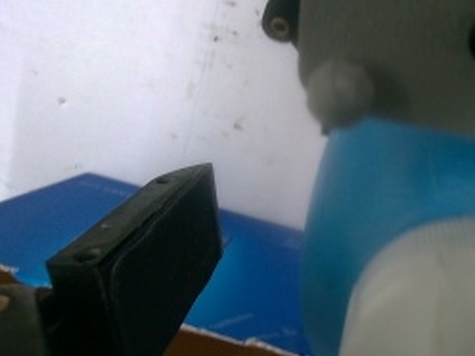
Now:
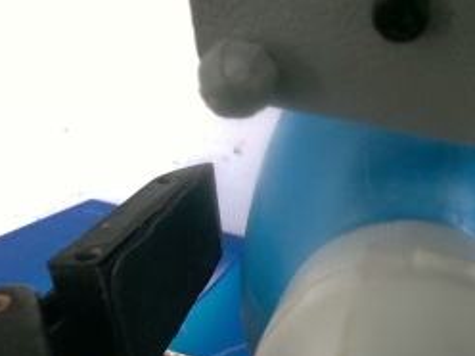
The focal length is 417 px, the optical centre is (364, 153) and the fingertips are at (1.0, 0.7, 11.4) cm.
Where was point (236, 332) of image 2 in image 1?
[236, 303]
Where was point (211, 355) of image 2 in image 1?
[211, 325]
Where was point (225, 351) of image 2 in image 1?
[224, 322]
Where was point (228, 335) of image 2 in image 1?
[229, 306]
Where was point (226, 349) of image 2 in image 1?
[226, 320]
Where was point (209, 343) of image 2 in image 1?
[209, 315]
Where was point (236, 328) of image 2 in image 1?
[237, 300]
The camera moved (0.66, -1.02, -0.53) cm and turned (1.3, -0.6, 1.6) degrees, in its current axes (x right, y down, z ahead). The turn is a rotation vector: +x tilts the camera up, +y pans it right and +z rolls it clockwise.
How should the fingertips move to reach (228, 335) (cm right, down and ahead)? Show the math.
In image 1: (229, 306)
Lens distortion: small, but the parallax is too slight for a reliable depth
Depth ≈ 25.6 cm
Right of the camera = (x - centre x) × depth / focal length = (228 - 364) × 25.6 / 417 = -8.3 cm
Down from the camera = (y - centre y) × depth / focal length = (335 - 153) × 25.6 / 417 = 11.2 cm
From the fingertips = (right, down, depth) - fingertips = (-8.3, 11.2, 25.6) - (1.0, 0.7, 11.4) = (-9.3, 10.5, 14.2) cm
Between the fingers? no
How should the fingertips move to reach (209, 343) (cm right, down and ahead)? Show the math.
In image 1: (209, 315)
Lens distortion: small, but the parallax is too slight for a reliable depth
Depth ≈ 24.5 cm
Right of the camera ≈ -9.2 cm
Down from the camera ≈ 11.3 cm
From the fingertips = (right, down, depth) - fingertips = (-9.2, 11.3, 24.5) - (1.0, 0.7, 11.4) = (-10.2, 10.6, 13.1) cm
Between the fingers? no
